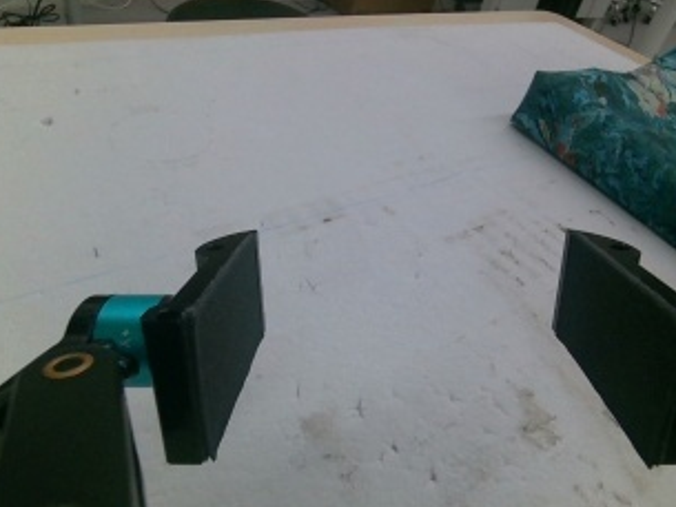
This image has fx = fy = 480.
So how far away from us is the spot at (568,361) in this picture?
18.1 cm
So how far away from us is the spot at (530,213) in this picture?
24.9 cm
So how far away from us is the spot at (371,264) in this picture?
20.5 cm
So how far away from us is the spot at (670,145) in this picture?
28.4 cm
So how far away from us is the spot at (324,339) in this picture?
17.5 cm
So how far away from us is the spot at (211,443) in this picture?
7.9 cm
